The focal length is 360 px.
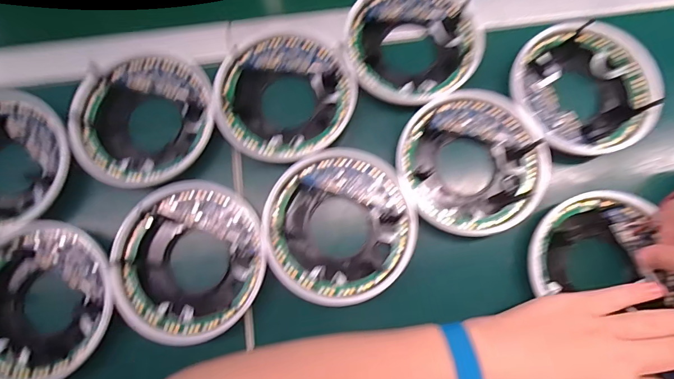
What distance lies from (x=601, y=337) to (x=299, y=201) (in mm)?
257

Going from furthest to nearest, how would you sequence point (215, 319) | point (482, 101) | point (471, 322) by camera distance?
1. point (482, 101)
2. point (215, 319)
3. point (471, 322)

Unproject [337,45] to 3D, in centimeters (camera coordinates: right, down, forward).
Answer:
(0.0, -13.9, 34.8)

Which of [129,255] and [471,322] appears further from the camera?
[129,255]

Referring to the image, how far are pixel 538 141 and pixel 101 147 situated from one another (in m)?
0.412

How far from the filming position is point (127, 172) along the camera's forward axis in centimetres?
33.5

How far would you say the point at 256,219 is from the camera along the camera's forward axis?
320 mm

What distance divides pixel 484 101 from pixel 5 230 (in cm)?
45.1

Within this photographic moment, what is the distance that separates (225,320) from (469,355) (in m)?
0.199

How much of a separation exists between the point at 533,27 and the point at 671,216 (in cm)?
22.2

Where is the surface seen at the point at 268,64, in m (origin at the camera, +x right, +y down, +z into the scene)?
(-0.068, -0.124, 0.356)

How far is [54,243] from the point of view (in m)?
0.317

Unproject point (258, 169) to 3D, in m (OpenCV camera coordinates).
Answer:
(-0.079, -0.021, 0.364)

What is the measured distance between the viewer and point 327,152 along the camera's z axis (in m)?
0.334

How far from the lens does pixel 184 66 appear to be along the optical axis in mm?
352

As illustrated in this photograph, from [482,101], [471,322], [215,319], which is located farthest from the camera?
[482,101]

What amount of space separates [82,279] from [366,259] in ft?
0.822

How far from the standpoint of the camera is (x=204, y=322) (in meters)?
0.312

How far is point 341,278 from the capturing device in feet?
1.047

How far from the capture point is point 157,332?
0.305 meters

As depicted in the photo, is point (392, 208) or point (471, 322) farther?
point (392, 208)

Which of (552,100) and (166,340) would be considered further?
(552,100)

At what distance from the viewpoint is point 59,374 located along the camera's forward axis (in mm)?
298
